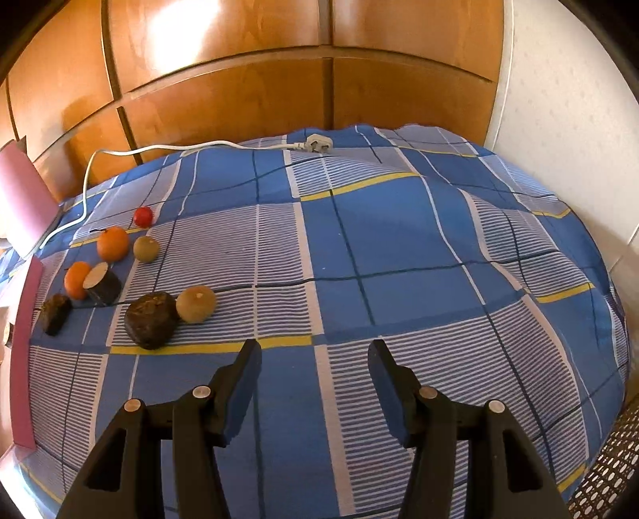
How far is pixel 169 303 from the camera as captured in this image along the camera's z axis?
0.15 meters

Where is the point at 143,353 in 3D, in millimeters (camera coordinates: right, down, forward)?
(-121, 53, 139)

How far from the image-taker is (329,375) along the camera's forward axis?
13.2 cm

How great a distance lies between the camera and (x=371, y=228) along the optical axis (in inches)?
8.31

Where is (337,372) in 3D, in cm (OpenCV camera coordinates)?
(1.3, 5.3, 13.3)

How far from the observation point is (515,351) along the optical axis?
0.13 metres

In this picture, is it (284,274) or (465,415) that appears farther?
(284,274)

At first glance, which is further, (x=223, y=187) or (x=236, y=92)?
(x=236, y=92)

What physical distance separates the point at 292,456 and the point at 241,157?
30.5cm

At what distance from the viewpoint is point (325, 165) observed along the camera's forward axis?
0.24 metres

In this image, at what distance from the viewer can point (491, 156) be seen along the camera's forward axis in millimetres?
315

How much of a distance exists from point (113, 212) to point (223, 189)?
0.596 feet

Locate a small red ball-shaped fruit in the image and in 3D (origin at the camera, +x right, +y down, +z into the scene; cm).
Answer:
(143, 216), at (-19.1, -7.1, 22.0)

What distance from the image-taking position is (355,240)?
20.2cm

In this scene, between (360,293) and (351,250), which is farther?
(351,250)

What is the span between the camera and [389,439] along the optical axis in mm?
106

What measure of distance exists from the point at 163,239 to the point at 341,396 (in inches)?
8.62

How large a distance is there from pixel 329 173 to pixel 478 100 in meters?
0.44
